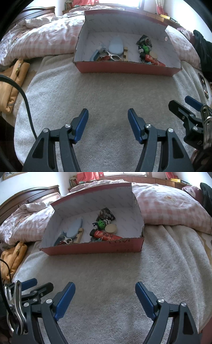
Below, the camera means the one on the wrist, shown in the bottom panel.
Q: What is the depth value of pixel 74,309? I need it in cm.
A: 12cm
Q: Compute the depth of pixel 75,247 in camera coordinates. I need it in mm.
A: 183mm
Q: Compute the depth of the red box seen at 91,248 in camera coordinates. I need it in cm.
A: 18cm
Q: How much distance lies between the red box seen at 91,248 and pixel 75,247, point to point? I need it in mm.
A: 34mm
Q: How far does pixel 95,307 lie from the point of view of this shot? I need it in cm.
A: 12cm
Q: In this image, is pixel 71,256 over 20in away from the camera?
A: no
